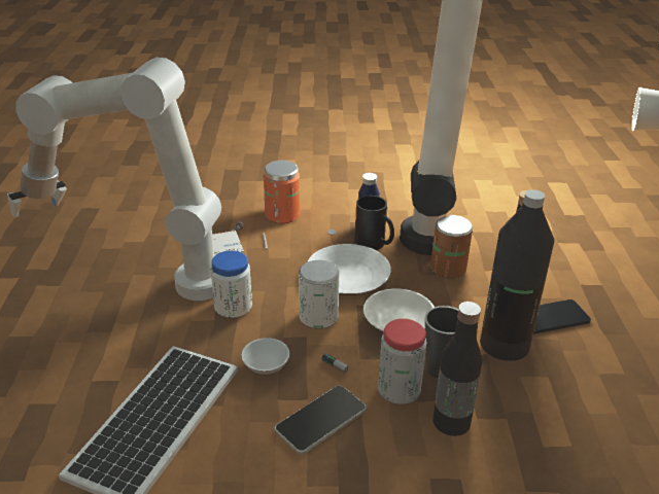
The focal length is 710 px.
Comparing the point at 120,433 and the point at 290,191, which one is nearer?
the point at 120,433

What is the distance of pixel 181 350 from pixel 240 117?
102.9 cm

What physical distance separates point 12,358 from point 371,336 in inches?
25.04

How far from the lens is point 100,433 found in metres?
1.077

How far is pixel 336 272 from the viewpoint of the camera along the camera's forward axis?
1270 millimetres

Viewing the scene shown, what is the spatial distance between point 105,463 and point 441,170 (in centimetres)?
82.6

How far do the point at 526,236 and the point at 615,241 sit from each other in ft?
1.820

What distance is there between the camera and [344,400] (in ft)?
3.772

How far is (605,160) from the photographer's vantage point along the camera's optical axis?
189.3cm

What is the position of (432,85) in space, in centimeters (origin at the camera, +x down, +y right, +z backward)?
(-30.6, 19.7, -134.5)

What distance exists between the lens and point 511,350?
123.1 centimetres

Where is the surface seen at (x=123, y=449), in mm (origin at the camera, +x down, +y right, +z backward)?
(302, -308, -1050)

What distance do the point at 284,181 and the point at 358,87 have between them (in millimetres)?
863

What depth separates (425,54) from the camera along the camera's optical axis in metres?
2.581

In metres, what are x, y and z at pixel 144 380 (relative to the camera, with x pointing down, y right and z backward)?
(0.222, -0.308, -1.173)

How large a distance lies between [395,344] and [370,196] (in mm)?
504

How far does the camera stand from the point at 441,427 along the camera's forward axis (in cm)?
110.4

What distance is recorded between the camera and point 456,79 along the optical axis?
4.319 ft

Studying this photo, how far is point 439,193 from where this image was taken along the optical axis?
4.710 ft

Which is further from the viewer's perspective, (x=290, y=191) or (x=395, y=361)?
(x=290, y=191)
